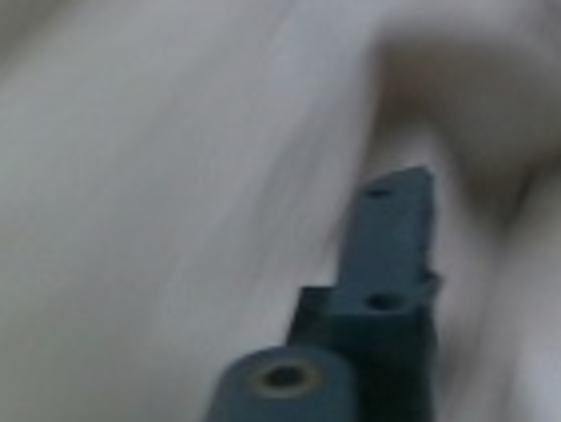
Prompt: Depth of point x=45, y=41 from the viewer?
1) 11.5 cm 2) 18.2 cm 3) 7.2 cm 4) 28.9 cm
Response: 4

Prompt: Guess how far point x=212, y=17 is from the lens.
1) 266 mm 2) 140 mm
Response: 1

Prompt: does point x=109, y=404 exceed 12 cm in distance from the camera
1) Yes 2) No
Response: 1

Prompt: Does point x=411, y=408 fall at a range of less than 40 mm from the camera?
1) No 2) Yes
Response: 1

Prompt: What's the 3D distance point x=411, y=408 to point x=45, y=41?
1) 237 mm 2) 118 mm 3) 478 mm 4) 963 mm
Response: 1

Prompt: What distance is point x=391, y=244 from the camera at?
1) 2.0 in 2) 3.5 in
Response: 2

